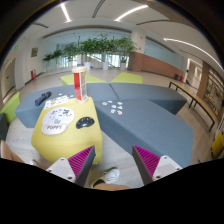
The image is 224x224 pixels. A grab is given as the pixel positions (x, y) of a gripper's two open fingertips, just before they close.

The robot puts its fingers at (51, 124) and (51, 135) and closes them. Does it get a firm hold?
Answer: Yes

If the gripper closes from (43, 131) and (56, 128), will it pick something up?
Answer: No

